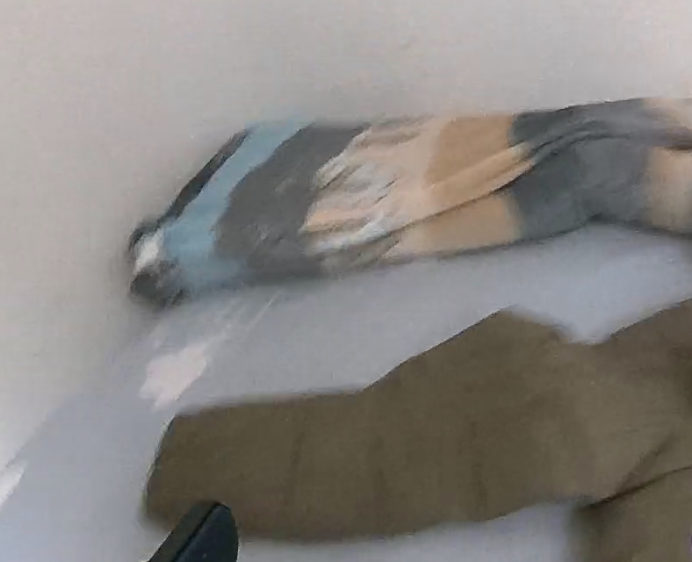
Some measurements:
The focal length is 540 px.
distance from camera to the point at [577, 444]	28.9 cm
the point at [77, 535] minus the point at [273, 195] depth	-38.7 cm
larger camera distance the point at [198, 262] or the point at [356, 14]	the point at [356, 14]
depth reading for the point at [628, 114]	65.2 cm
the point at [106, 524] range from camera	43.1 cm
